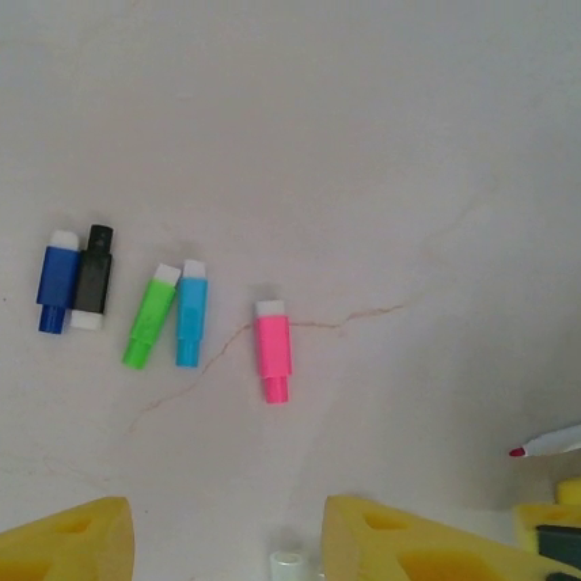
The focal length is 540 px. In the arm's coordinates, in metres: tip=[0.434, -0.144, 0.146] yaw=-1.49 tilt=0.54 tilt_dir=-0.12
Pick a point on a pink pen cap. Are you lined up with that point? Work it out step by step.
Pink pen cap: at (270, 319)
Going straight down, the gripper lands at: (192, 435)
Gap right in the image ≈ 0.031 m
Gap up in the image ≈ 0.047 m
Image right, in the arm's axes = (cos(yaw), sin(yaw)) = (cos(-1.49), sin(-1.49)) = (0.081, -0.997)
Image up, in the arm's axes = (-sin(yaw), cos(yaw)) = (0.997, 0.081)
Move = gap right × image right + gap up × image up = 0.031 × (0.081, -0.997) + 0.047 × (0.997, 0.081) = (0.049, -0.027) m
New position = tip + move = (0.434, -0.144) + (0.049, -0.027) = (0.483, -0.171) m
Length of the move = √(0.049² + (-0.027)²) = 0.056 m
Lined up (within 0.02 m)? 0.056 ≥ 0.02, so no
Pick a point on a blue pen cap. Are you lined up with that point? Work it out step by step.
Blue pen cap: at (193, 285)
Going straight down, the gripper lands at: (192, 435)
Gap right in the image ≈ 0.000 m
Gap up in the image ≈ 0.059 m
Image right, in the arm's axes = (cos(yaw), sin(yaw)) = (cos(-1.49), sin(-1.49)) = (0.081, -0.997)
Image up, in the arm's axes = (-sin(yaw), cos(yaw)) = (0.997, 0.081)
Move = gap right × image right + gap up × image up = 0.000 × (0.081, -0.997) + 0.059 × (0.997, 0.081) = (0.059, 0.005) m
New position = tip + move = (0.434, -0.144) + (0.059, 0.005) = (0.493, -0.139) m
Length of the move = √(0.059² + 0.005²) = 0.059 m
Lined up (within 0.02 m)? 0.059 ≥ 0.02, so no
